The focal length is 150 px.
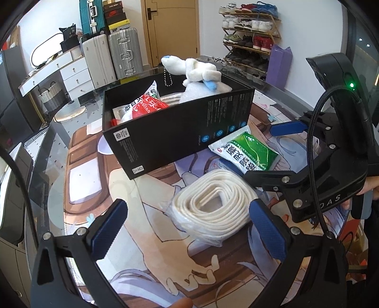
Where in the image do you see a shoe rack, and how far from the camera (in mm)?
(251,44), 1050 mm

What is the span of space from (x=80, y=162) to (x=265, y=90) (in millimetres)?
459

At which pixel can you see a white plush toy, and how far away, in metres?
(201, 73), 0.144 metres

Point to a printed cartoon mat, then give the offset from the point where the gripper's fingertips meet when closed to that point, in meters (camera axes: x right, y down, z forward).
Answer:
[85,180], offset (-0.136, -0.005, 0.026)

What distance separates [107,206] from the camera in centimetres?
13.5

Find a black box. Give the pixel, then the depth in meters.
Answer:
(180, 132), 0.144 meters

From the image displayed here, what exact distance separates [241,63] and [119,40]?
4.536ft

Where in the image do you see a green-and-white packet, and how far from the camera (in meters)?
[246, 151], 0.159 meters

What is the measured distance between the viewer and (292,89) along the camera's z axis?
3.590 feet

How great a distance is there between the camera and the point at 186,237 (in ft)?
0.379

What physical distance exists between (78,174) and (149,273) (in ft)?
0.526

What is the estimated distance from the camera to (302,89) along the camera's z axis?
3.223ft

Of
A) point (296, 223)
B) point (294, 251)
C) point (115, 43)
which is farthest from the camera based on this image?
point (115, 43)

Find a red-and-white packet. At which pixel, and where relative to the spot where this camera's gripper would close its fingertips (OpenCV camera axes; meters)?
(144,106), offset (-0.046, -0.088, 0.011)

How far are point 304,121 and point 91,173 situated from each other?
0.983 ft

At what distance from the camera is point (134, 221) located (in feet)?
0.413

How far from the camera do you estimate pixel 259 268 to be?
0.089 m

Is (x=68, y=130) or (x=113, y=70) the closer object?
(x=68, y=130)

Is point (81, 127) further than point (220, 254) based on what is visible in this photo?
Yes

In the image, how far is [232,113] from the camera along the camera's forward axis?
0.162 m

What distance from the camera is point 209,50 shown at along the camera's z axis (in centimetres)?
183.2

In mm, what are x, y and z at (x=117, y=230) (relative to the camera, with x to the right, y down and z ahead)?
(-49, 52, 83)

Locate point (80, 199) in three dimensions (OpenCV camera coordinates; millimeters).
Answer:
(-134, 53, 138)
